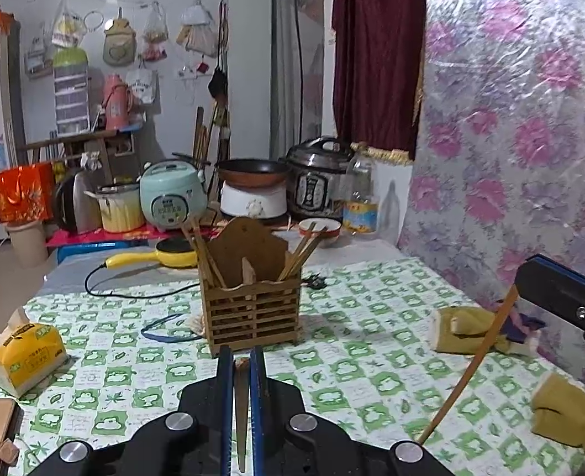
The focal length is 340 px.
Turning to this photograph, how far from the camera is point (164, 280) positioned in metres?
0.743

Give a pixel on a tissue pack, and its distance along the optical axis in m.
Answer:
(25, 353), 0.345 m

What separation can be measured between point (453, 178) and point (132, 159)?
2043mm

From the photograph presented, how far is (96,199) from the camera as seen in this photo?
1.027 m

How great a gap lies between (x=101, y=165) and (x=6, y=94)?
3.283ft

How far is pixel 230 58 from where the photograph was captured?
7.088 feet

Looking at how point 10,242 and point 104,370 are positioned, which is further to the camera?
point 10,242

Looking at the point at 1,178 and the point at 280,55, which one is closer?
the point at 1,178

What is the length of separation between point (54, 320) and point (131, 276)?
9.70 inches

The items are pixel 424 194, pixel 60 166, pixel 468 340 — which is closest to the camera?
pixel 468 340

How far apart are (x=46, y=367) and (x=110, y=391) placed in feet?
0.376

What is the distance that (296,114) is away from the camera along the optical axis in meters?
2.525

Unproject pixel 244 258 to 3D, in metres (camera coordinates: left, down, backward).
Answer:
(0.072, 0.031, -0.516)

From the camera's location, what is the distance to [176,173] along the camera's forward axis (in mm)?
1020

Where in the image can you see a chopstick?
[241, 425]

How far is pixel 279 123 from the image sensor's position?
2512 mm

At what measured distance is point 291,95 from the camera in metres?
2.458

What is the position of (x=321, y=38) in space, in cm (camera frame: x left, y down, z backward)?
(-27.9, -157.7, -236.1)

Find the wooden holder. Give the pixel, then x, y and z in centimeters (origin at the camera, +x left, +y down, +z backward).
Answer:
[251,303], at (5.8, 9.5, -48.4)

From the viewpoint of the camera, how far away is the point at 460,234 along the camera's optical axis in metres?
0.801
